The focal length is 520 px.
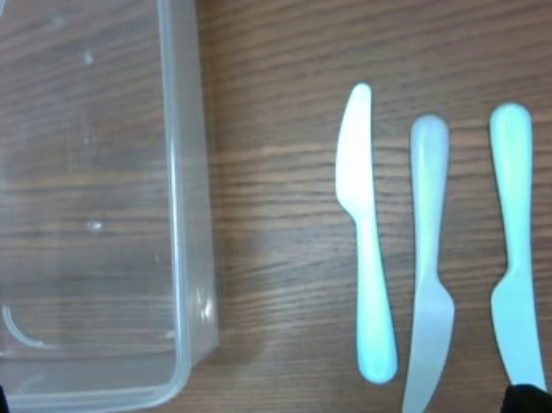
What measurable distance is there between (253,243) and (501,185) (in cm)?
14.8

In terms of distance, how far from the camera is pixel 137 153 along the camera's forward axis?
34.4cm

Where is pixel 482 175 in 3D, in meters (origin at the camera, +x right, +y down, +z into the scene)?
(0.119, -0.018, 0.305)

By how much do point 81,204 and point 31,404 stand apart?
0.151 m

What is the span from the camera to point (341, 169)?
1.046 feet

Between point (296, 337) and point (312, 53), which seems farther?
point (312, 53)

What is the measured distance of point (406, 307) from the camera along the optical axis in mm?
302

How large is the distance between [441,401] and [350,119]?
17.2 centimetres

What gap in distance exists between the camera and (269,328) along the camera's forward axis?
313 millimetres

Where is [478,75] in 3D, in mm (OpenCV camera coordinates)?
(119, -77, 314)

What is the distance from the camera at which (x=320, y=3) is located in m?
0.337

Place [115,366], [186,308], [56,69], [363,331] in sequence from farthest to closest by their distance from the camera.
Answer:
[56,69]
[115,366]
[363,331]
[186,308]

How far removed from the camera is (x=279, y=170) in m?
0.326

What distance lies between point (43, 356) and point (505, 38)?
1.163ft

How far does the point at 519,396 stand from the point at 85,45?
356mm

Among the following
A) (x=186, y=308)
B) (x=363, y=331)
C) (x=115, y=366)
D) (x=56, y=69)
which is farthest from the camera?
(x=56, y=69)

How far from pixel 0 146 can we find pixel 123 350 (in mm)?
173

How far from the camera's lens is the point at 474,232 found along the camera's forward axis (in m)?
0.302

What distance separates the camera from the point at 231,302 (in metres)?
0.319

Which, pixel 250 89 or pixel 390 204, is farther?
pixel 250 89

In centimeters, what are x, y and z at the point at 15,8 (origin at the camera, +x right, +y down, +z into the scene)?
(-19.4, -14.7, 37.6)

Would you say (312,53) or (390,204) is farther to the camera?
(312,53)

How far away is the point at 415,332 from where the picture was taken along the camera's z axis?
298 mm
